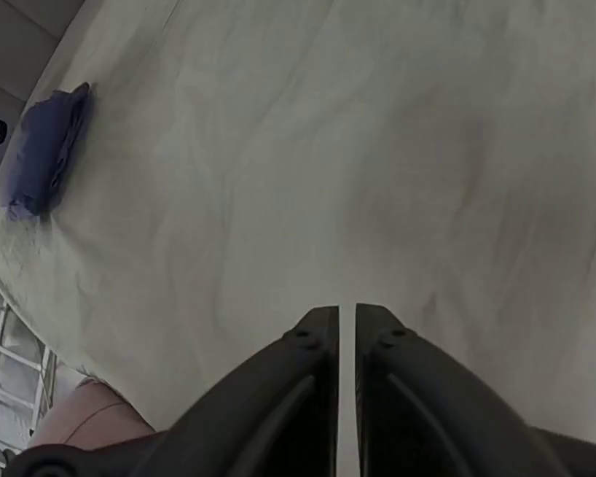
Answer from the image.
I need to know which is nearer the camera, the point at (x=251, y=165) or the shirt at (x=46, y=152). the point at (x=251, y=165)
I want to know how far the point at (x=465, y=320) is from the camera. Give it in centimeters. roughly 17.9 centimeters
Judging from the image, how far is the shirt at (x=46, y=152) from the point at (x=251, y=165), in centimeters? roughly 34.6 centimeters
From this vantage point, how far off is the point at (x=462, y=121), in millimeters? roughly 201 millimeters
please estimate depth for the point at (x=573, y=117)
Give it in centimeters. roughly 16.5 centimeters
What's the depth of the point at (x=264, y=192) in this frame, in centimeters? roughly 26.9 centimeters
